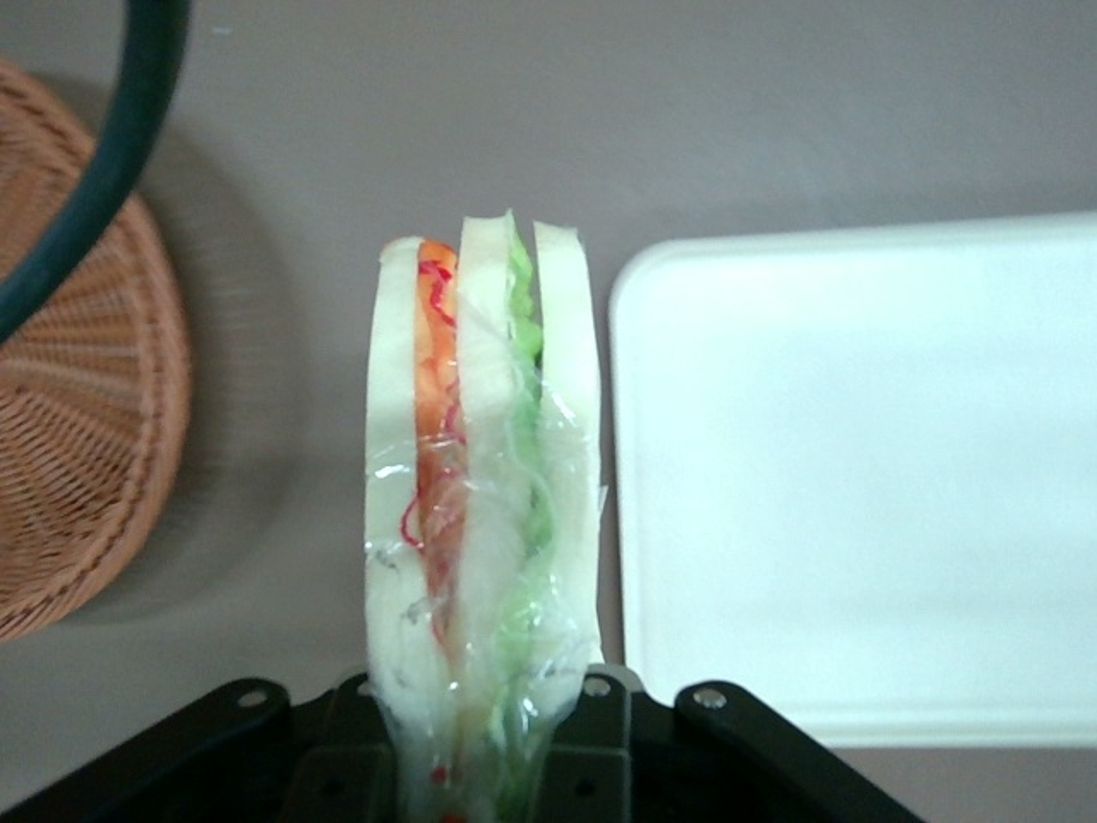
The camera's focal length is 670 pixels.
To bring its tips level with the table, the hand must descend 187 mm.
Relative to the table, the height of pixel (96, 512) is 20 mm.
